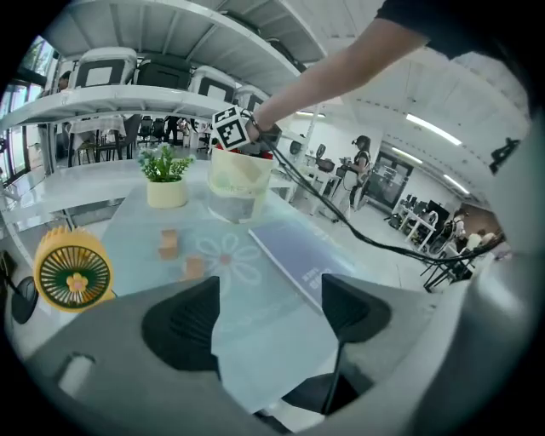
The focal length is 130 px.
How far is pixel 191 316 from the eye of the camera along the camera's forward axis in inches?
1.93

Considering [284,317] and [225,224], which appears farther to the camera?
[225,224]

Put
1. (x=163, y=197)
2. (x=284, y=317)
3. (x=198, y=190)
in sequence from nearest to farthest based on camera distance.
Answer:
(x=284, y=317), (x=163, y=197), (x=198, y=190)

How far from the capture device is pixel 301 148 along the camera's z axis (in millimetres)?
1068

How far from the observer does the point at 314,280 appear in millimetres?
246

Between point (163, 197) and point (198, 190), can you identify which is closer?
point (163, 197)

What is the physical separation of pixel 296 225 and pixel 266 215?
0.106m

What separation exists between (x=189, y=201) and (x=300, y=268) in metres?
0.394

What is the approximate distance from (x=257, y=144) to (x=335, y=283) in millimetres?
327

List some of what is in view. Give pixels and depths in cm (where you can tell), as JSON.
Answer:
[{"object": "yellow mini fan", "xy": [73, 275]}, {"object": "grey notebook", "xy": [298, 255], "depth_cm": 30.4}]

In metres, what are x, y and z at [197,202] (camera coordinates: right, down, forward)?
(-0.252, -0.050, 0.391)

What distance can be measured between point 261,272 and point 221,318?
11.0 centimetres

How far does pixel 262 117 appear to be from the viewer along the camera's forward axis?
0.247 m

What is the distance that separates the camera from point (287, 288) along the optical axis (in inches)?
8.73

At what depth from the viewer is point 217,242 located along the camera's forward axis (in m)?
0.275

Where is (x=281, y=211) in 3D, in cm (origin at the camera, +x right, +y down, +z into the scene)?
(3.3, -2.1, 48.7)

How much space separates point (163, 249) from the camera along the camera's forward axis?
0.188 m

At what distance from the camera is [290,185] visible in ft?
4.011
